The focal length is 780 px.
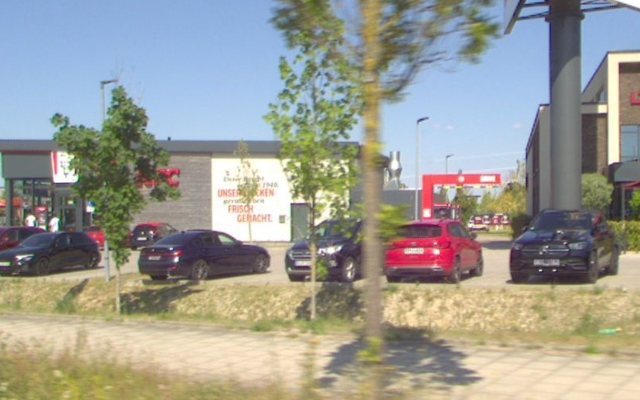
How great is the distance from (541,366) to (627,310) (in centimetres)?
775

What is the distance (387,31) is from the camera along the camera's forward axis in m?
4.54

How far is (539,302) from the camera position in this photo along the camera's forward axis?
15999mm

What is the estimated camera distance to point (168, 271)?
885 inches

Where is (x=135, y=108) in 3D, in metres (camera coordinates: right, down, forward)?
(-3.96, -1.89, 17.22)

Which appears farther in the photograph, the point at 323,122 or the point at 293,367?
the point at 323,122

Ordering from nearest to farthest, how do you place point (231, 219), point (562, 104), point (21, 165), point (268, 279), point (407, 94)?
point (407, 94)
point (268, 279)
point (562, 104)
point (231, 219)
point (21, 165)

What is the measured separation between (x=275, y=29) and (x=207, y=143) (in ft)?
146

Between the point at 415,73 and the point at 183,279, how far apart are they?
2037cm

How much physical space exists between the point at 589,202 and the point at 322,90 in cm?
2195

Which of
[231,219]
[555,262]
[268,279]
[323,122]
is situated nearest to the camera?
[323,122]

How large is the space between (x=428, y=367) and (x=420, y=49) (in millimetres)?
4194

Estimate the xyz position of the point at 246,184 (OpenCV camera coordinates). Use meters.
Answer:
(-3.95, -0.81, 42.85)

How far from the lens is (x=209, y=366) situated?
8251mm

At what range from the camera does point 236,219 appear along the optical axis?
48525 millimetres

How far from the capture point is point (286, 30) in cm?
475

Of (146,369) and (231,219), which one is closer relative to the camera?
(146,369)

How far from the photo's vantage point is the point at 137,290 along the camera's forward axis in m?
22.2

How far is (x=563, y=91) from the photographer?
29.8 meters

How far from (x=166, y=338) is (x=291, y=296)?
30.6ft

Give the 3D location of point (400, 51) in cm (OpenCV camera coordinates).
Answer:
(44, -77, 426)

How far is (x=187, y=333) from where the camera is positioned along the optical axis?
10486 millimetres

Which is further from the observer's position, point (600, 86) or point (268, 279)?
point (600, 86)
